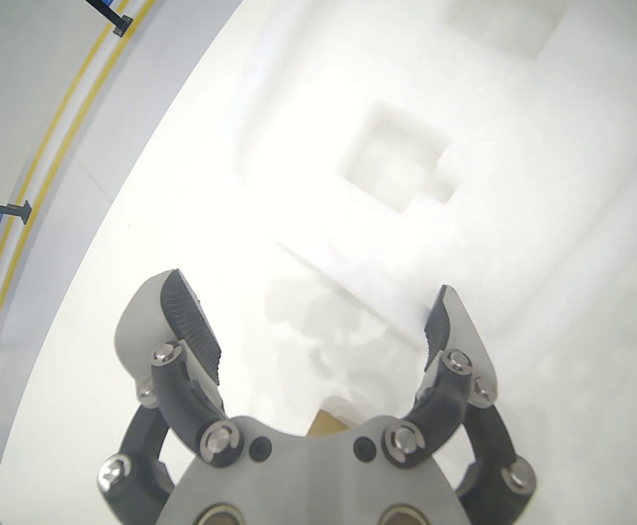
viewer distance to the spot at (154, 281): 8.8 cm.
viewer distance to the spot at (426, 273): 13.5 cm.
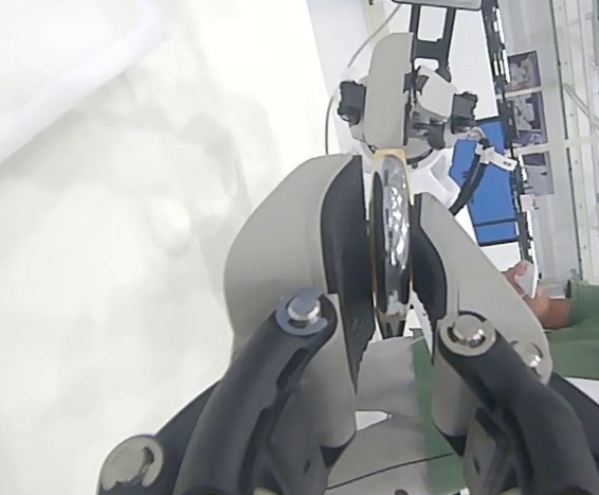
viewer distance to the spot at (288, 374): 8.8 cm.
viewer distance to the spot at (254, 188): 60.4 cm.
